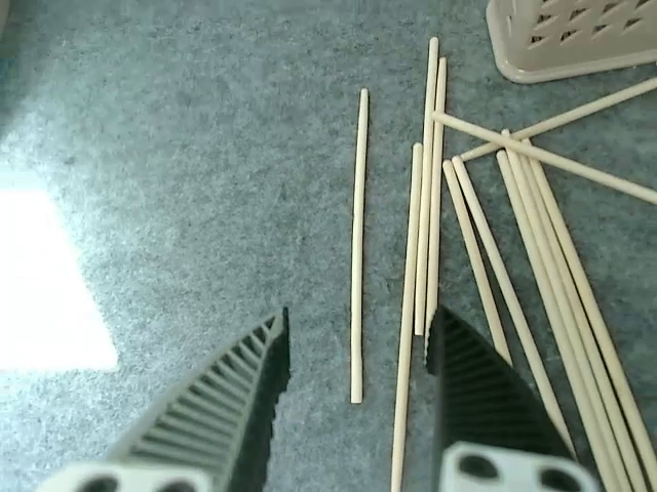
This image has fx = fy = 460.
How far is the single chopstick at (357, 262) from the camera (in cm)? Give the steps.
True size ≈ 19.2 cm
Edges: (355, 403), (361, 89)
Size in the image = √((361 − 355)² + (403 − 89)²) = 314 px
Distance from the camera = focal length × true size / size in the image = 460 × 19.2 / 314 = 28.1 cm
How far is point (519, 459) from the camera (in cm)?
7.4
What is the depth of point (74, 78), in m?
0.357
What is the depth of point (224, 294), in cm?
27.8
